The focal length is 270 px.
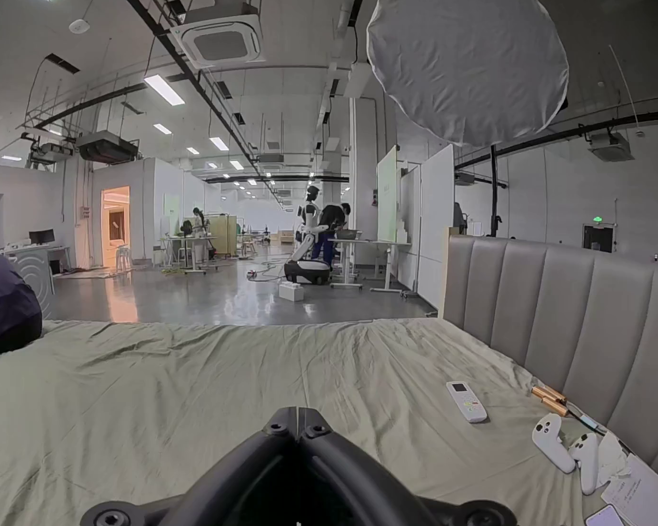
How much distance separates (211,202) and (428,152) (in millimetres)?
5859

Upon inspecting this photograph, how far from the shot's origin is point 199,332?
844 mm

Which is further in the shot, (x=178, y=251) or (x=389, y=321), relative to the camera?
(x=178, y=251)

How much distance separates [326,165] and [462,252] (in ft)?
22.304

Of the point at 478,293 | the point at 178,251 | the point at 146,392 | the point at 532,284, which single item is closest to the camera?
the point at 146,392

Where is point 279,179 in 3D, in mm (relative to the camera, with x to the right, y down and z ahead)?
(-1283, -2280, 7023)

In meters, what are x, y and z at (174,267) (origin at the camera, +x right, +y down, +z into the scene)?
(-3.519, 0.026, 5.497)

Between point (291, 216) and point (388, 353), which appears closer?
point (388, 353)

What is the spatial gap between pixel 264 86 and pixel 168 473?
745.6 cm

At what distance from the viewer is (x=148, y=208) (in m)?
5.903

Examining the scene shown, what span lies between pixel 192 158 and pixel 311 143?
136.66 inches

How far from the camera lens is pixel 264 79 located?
5.687m

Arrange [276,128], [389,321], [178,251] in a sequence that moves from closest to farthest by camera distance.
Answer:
[389,321]
[178,251]
[276,128]

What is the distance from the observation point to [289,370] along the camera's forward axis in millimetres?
634

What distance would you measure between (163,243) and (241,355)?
6.744m

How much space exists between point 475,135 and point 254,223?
6.501 m

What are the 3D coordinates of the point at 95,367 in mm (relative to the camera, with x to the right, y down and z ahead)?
(-629, 267, 506)

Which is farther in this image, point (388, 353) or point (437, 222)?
point (437, 222)

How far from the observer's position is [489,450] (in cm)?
34.1

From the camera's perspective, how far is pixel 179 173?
6.825 metres

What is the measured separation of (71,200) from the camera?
186.19 inches

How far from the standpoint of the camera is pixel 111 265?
5.613 metres

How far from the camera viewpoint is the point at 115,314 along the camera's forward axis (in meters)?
2.556
